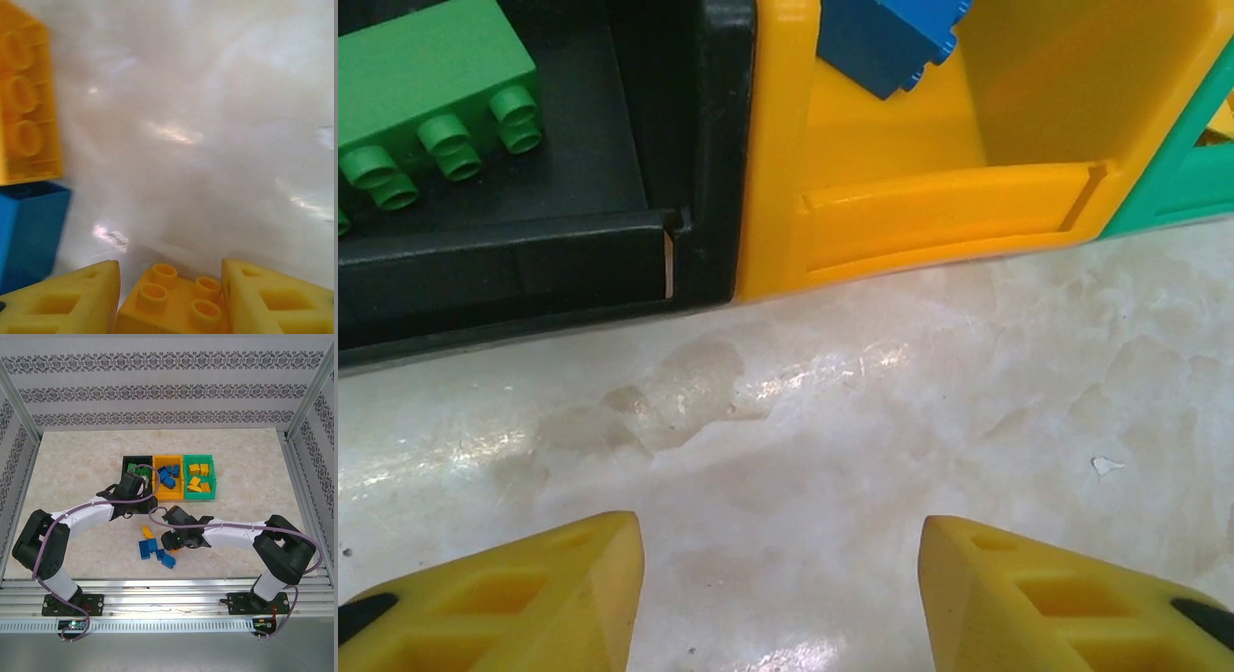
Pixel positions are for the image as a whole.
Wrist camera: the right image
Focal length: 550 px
Seen from the camera, the blue lego at [891, 42] lies at a depth of 16.0 cm.
Measured from the camera, the green lego at [421, 85] is 11.1 cm away.
The camera sees the spot at pixel [410, 526] at a depth of 13.2 cm.
The distance from the orange bin at [926, 210] to the black bin at [507, 265] is 9.8 cm.
